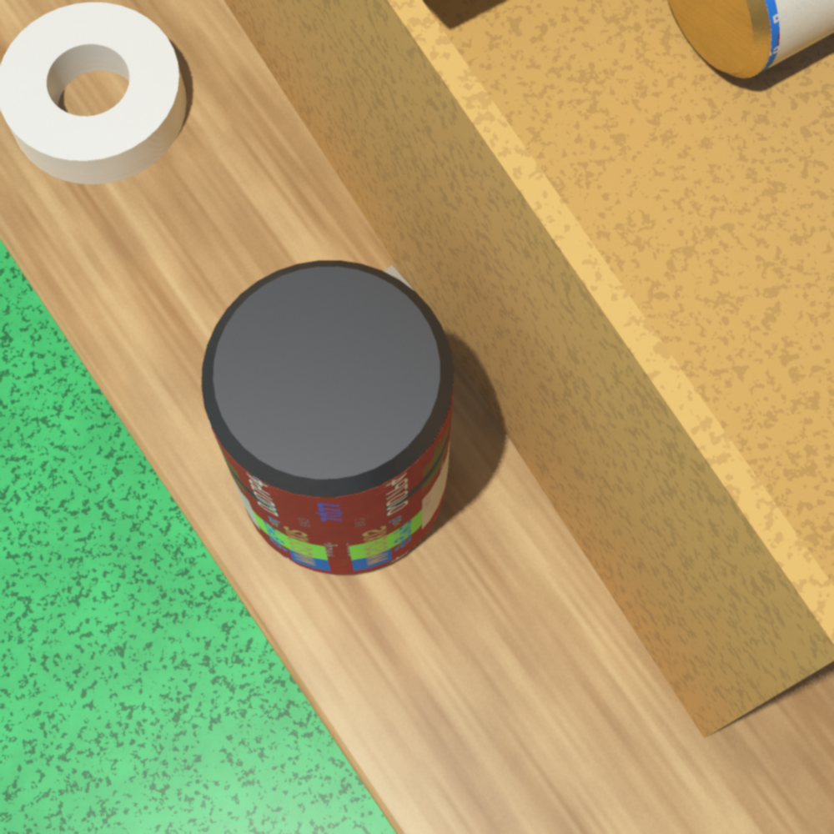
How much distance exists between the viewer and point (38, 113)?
553 mm

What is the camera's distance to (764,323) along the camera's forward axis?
542 millimetres

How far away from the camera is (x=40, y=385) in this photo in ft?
4.429

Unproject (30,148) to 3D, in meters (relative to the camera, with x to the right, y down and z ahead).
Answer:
(-0.146, -0.102, 0.550)

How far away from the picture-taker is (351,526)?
44.8 centimetres

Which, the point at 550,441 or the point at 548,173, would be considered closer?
the point at 550,441

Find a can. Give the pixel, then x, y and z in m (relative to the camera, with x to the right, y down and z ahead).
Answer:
(333,413), at (-0.024, -0.001, 0.418)

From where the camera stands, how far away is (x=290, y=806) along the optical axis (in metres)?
1.229

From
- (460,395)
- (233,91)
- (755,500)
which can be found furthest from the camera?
(233,91)

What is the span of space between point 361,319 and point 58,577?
0.932m

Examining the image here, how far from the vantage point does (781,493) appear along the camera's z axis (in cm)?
52.1

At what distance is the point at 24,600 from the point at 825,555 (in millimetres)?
921

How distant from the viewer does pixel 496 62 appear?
578 mm

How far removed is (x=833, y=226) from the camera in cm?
55.5

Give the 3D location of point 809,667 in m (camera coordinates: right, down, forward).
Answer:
(0.097, 0.062, 0.360)

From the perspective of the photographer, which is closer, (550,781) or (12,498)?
(550,781)

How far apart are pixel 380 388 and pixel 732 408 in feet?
0.552

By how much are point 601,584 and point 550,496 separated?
0.036 meters
